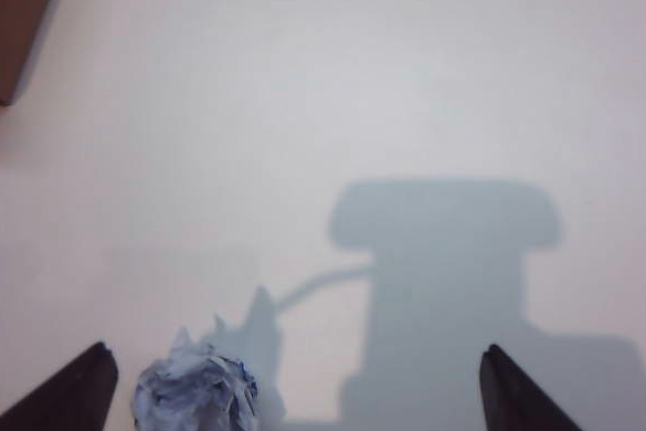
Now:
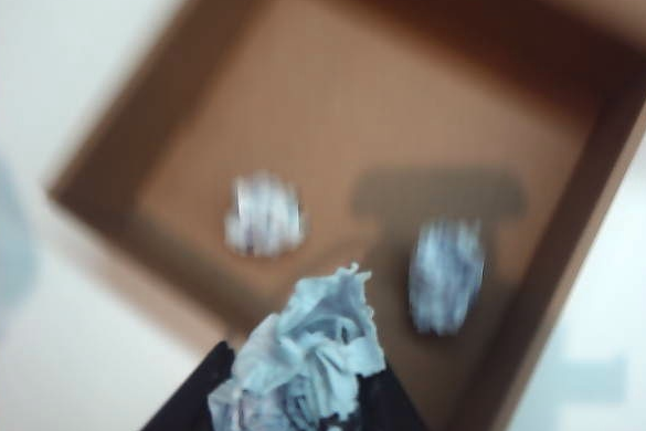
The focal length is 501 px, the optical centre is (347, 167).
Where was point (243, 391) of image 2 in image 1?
moved
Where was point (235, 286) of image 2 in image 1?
out of view
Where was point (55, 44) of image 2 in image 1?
out of view
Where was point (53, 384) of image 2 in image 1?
out of view
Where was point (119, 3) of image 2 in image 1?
out of view
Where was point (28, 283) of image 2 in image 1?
out of view
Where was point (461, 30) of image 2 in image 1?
out of view
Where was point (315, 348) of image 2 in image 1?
moved
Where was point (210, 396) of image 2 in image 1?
on the gripper
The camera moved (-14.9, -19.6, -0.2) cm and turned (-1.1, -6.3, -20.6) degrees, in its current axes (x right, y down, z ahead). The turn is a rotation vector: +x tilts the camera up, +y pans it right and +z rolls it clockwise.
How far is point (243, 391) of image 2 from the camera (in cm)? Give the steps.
In image 1: it moved, so can't triangulate
Depth ≈ 8.6 cm
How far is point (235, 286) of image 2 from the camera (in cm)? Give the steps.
In image 1: out of view, so can't triangulate
Depth ≈ 25.9 cm
